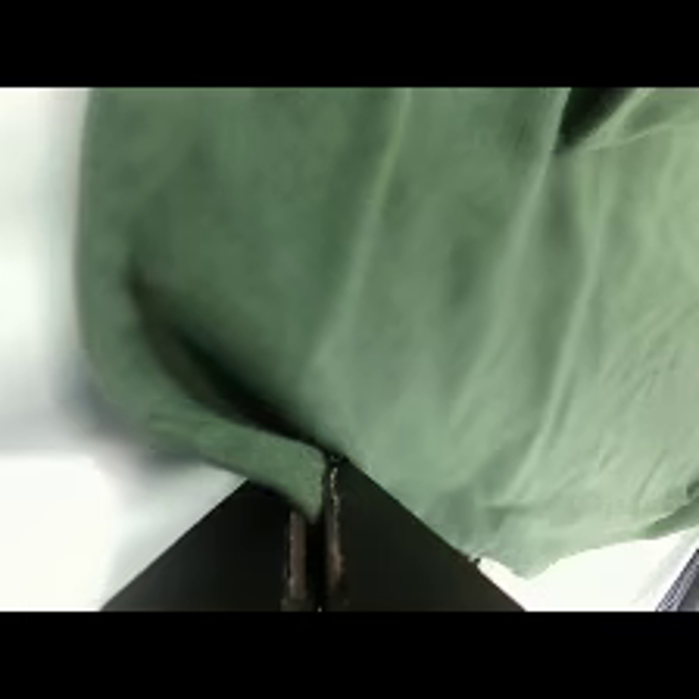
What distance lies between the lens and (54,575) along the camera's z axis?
15.5 centimetres

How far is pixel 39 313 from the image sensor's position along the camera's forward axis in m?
0.123

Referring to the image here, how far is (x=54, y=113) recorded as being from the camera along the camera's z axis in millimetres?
108

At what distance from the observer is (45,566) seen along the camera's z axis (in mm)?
152

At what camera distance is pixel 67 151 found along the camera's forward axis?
0.112 metres
